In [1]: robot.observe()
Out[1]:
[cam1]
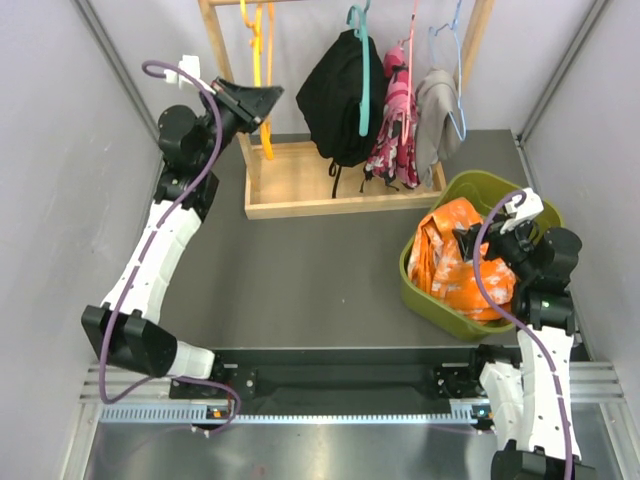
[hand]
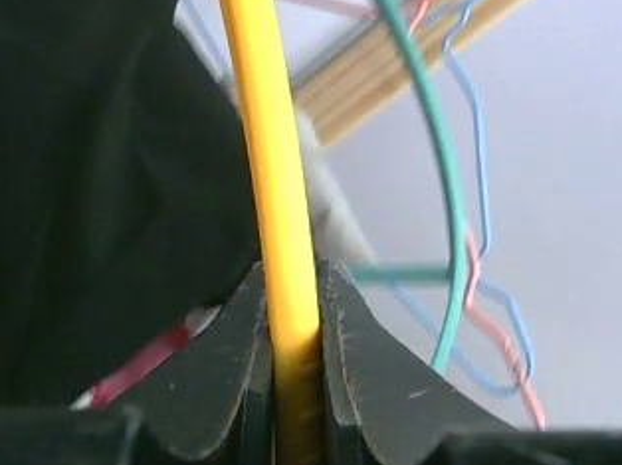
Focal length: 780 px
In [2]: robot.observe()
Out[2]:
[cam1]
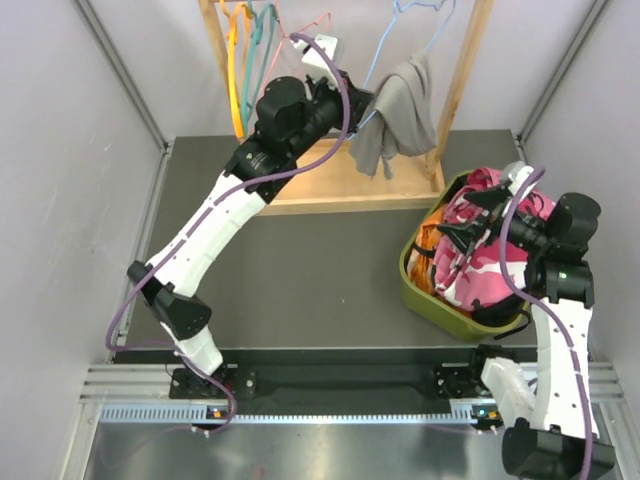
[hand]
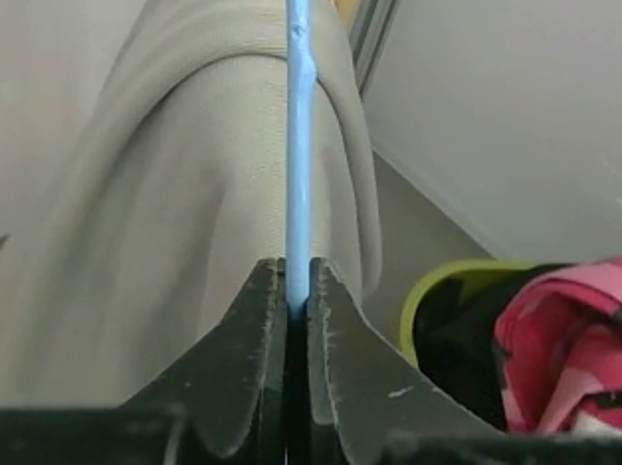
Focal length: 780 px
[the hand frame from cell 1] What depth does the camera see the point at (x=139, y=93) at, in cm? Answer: 29.8
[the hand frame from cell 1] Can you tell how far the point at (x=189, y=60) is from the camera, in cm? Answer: 32.5
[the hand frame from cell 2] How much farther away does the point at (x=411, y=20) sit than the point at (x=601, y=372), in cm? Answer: 42.7
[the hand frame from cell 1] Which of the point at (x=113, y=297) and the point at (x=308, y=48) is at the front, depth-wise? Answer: point at (x=113, y=297)
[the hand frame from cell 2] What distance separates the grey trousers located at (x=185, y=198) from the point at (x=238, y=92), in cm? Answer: 3.4
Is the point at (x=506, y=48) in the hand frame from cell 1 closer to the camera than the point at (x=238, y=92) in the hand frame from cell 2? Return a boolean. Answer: False
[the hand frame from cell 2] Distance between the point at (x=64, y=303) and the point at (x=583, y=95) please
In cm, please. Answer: 61.0
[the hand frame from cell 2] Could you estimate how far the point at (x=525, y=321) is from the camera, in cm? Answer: 47.0
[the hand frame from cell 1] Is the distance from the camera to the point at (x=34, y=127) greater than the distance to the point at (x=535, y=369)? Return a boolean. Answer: False
